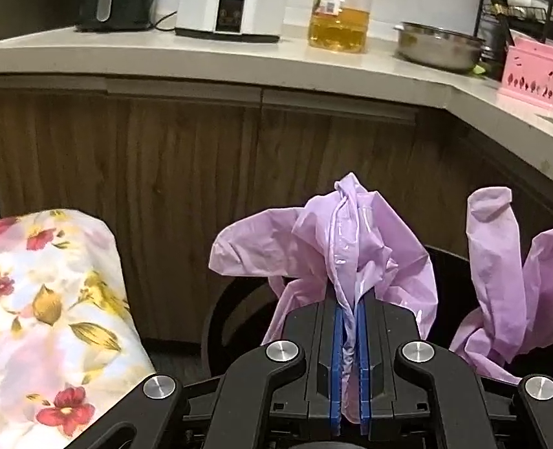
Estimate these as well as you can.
How much farther from the camera is the spot at <59, 57> than the spot at <292, 404>?
(A) 52.5 cm
(B) 32.2 cm
(C) 19.8 cm
(A) 52.5 cm
How far off is the spot at <292, 404> from the spot at <268, 393>?
0.5 cm.
Say the depth of the spot at <94, 385>.
(A) 56.2 cm
(B) 24.4 cm
(C) 85.4 cm
(D) 37.0 cm
(B) 24.4 cm
Which is nearer in depth, the spot at <281, 423> or the spot at <398, 134>?
(A) the spot at <398, 134>
(B) the spot at <281, 423>
(B) the spot at <281, 423>
Checking: how far is the spot at <213, 2> from my camera right now?
(A) 37.3 cm
(B) 77.1 cm
(B) 77.1 cm
Please verify whether the lens is less than 10 cm from the spot at <268, 393>.
(A) No
(B) Yes
(B) Yes
